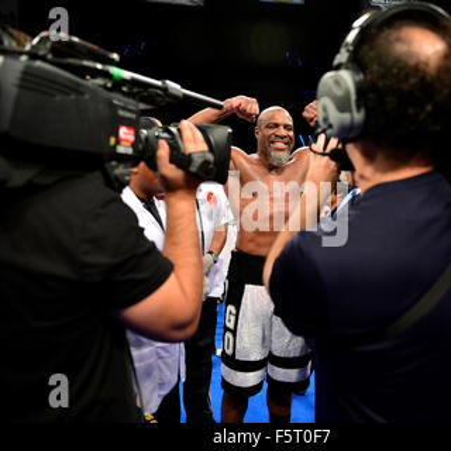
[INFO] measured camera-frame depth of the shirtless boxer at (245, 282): 208 centimeters
